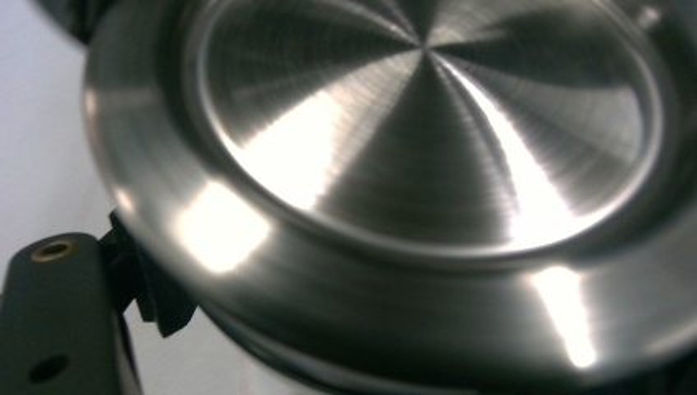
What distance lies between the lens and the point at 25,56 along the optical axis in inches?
9.49

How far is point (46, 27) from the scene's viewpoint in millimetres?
259

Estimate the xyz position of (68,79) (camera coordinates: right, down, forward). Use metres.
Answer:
(-0.187, -0.079, 0.236)

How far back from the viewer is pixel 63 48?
0.820 ft

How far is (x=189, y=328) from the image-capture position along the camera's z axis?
0.170m

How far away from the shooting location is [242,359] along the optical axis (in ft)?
0.543

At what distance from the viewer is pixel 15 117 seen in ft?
0.707

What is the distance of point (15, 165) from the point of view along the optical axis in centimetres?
20.0

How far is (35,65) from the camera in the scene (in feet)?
0.781

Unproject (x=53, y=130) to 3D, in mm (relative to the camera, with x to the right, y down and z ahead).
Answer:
(-179, -41, 215)

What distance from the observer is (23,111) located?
0.717ft

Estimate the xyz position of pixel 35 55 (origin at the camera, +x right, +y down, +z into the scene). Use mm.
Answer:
(-215, -98, 243)
